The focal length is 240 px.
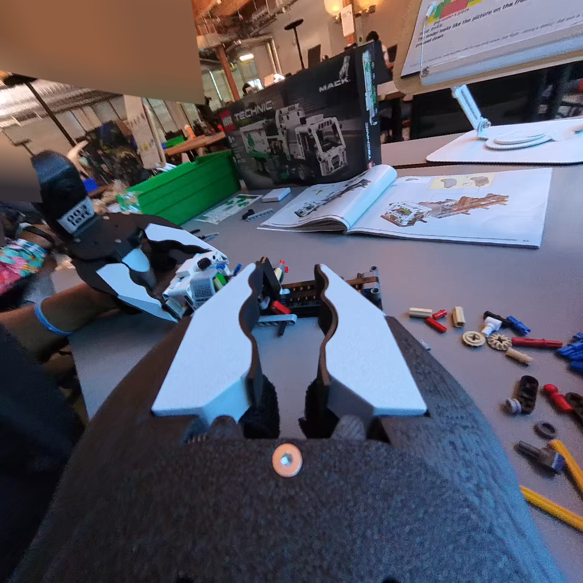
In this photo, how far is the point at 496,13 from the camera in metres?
0.29

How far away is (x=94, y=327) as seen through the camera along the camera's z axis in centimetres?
35.9

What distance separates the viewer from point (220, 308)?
3.86 inches

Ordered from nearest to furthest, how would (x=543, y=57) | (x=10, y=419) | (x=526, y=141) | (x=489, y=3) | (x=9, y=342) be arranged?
(x=10, y=419), (x=9, y=342), (x=543, y=57), (x=489, y=3), (x=526, y=141)

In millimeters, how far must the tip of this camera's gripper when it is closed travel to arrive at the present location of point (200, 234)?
438

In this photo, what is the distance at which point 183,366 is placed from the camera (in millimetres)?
74

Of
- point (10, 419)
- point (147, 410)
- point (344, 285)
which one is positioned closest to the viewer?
point (147, 410)

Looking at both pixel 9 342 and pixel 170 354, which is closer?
pixel 170 354

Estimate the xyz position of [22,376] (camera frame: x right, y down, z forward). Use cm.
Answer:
(-22.1, 7.0, 20.1)

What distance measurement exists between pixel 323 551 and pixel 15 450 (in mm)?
250

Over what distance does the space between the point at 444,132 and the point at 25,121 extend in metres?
6.68

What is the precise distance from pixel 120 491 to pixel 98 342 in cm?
36.2

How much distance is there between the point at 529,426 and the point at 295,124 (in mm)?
539

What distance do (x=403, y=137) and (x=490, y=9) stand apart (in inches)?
69.50

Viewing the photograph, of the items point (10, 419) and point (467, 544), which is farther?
point (10, 419)

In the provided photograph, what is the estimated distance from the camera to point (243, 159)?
2.013 feet

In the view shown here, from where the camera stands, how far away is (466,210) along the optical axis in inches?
11.60

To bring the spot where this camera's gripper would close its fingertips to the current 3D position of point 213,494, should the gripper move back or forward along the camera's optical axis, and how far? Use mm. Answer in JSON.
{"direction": "back", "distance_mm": 107}

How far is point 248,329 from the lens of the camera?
0.10 metres

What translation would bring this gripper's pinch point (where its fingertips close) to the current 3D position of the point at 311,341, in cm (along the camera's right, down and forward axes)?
(1.9, 6.0, 6.7)

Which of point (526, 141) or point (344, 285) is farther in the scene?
point (526, 141)

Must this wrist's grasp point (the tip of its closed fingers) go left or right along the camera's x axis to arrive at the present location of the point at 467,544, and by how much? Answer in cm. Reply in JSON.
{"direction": "right", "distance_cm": 2.9}

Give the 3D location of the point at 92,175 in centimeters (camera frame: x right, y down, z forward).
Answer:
(-198.6, -115.7, 243.6)

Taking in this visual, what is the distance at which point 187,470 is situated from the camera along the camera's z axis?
48 mm

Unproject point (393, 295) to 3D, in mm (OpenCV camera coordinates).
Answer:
(96, 4, 231)

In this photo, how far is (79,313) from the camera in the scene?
348 millimetres

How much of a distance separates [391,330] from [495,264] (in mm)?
204
